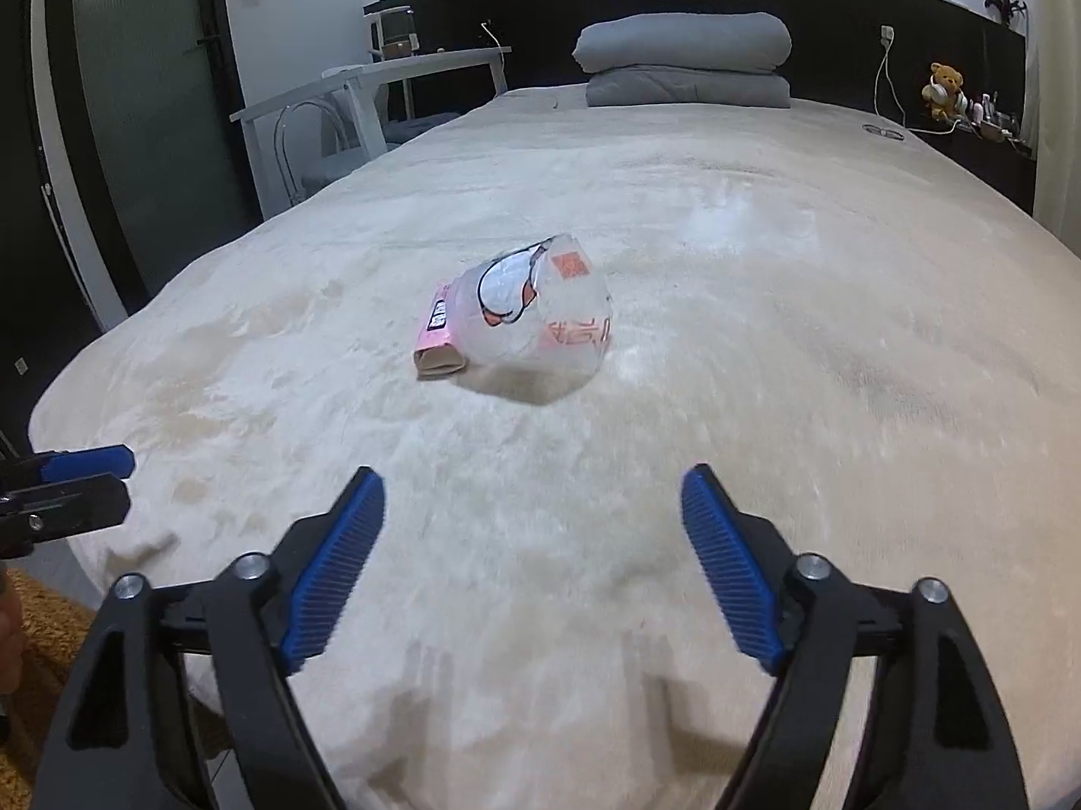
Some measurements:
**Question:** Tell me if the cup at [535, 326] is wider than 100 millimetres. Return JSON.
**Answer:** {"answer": false}

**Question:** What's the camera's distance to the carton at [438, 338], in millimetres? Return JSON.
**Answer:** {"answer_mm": 285}

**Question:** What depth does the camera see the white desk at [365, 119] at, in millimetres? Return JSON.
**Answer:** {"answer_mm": 1065}

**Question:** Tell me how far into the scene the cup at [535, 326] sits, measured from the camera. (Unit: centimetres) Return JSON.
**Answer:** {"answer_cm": 22.9}

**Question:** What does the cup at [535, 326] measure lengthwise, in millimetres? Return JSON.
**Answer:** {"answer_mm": 95}

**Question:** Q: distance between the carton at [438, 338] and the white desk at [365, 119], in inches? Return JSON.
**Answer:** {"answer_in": 41.7}

